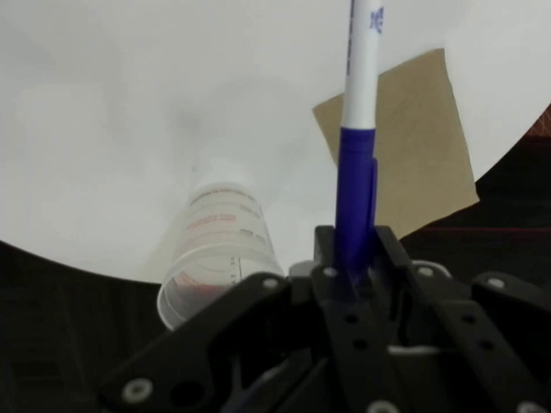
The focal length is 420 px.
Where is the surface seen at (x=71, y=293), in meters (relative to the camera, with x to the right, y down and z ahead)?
(-0.685, 0.292, 1.414)

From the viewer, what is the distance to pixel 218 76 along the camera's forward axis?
0.312 m

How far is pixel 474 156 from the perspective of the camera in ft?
1.260

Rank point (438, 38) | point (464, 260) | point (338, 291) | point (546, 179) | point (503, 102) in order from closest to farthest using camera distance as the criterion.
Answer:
point (338, 291) → point (438, 38) → point (503, 102) → point (546, 179) → point (464, 260)

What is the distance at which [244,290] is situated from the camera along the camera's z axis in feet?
0.382

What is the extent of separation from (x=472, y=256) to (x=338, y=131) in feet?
4.560

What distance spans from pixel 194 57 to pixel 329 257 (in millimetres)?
216

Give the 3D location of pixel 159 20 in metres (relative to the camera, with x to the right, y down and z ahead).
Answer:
(-0.079, -0.126, 0.286)

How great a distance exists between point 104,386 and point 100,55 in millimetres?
269

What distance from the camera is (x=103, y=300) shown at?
4.759 ft

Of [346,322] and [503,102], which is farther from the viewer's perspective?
[503,102]

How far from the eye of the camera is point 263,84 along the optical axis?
0.320 meters

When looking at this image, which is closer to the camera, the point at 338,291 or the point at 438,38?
the point at 338,291

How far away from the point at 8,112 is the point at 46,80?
4.0 cm

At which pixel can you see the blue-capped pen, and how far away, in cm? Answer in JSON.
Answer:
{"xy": [358, 155], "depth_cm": 14.1}

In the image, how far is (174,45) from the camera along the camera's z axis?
296 mm

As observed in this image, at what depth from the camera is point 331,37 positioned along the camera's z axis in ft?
1.004

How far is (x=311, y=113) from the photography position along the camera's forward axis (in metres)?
0.338
